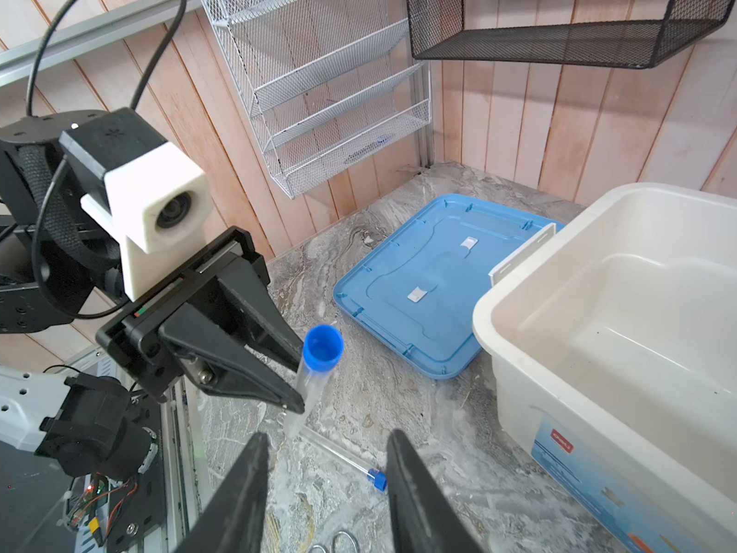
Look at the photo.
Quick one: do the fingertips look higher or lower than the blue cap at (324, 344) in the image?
lower
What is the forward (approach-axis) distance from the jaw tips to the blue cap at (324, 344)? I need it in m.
0.035
